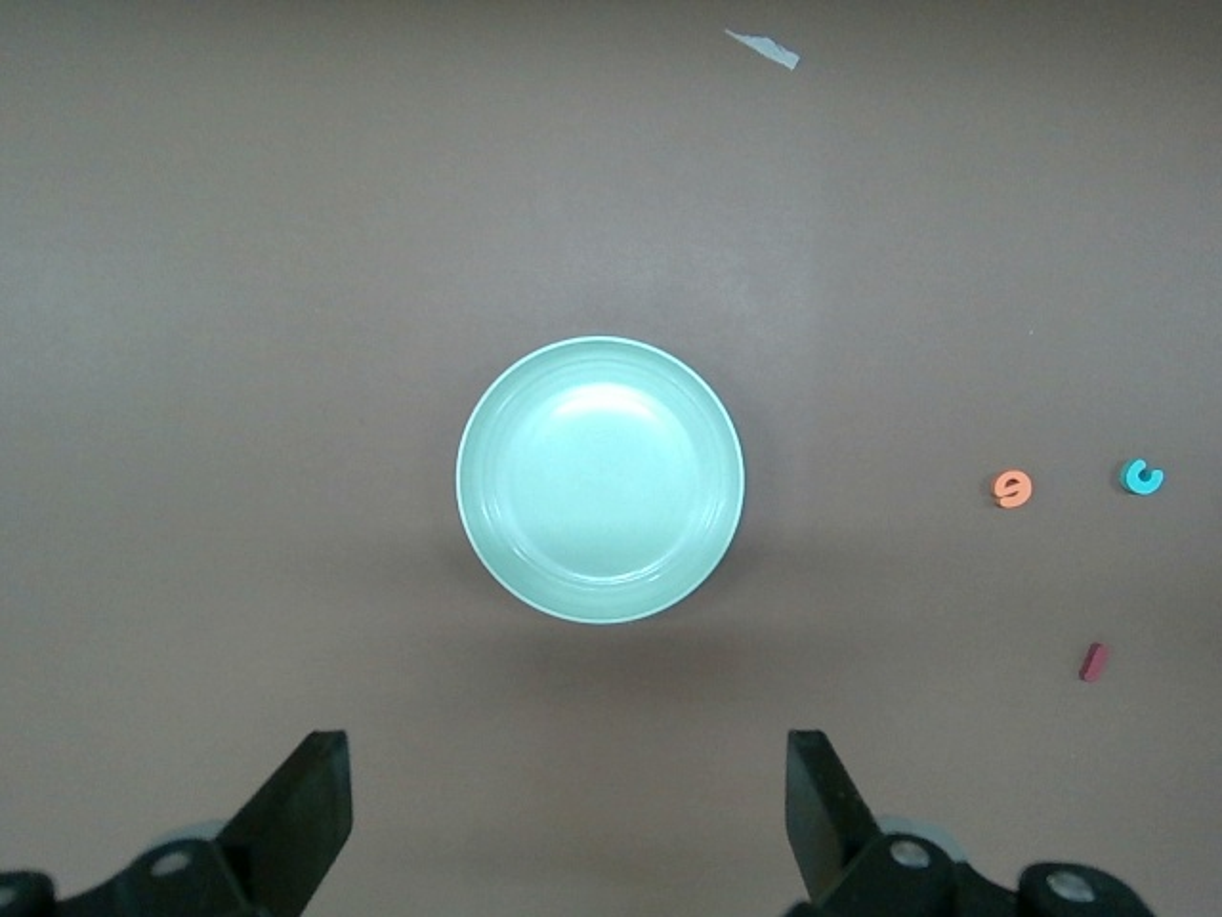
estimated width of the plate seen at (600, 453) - 19.7 cm
